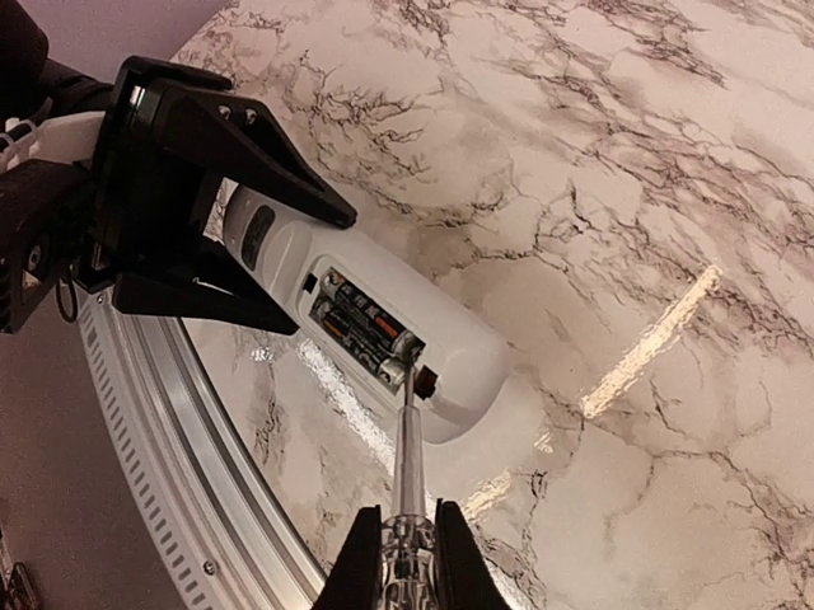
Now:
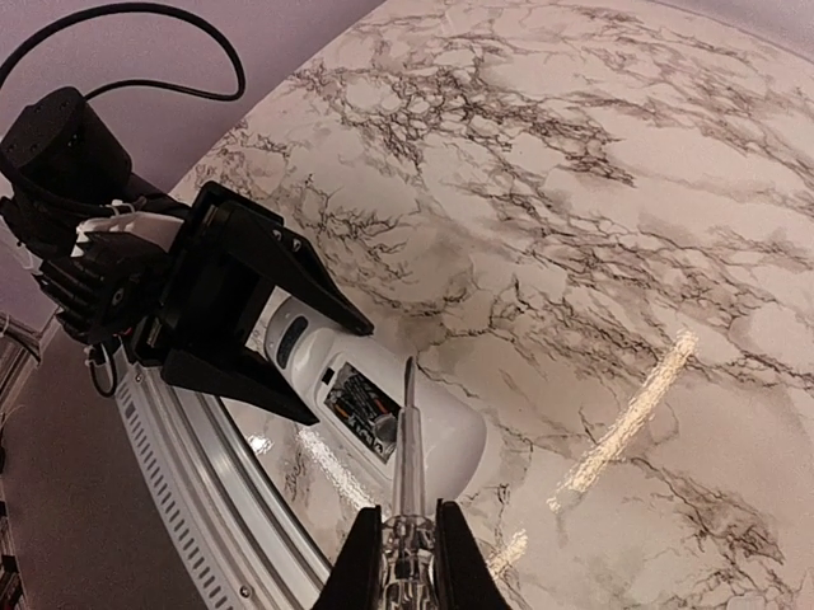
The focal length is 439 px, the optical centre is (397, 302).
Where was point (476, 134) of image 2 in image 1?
[518, 4]
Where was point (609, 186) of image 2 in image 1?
[694, 82]
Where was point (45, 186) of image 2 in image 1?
moved
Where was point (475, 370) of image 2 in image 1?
[511, 307]
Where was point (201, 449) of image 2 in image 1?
[161, 385]
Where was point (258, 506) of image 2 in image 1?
[224, 465]
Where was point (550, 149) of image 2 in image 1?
[615, 28]
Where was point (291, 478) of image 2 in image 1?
[263, 434]
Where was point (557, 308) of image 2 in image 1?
[628, 231]
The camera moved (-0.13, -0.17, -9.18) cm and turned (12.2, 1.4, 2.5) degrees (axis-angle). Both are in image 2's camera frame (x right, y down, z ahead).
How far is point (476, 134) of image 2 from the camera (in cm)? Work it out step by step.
Same point in image 1: (518, 4)
Lens distortion: too large to triangulate
Depth by eye ≈ 41.2 cm
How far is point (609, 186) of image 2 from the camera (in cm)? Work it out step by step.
Same point in image 1: (694, 82)
Lens distortion: too large to triangulate
Depth by eye ≈ 33.1 cm
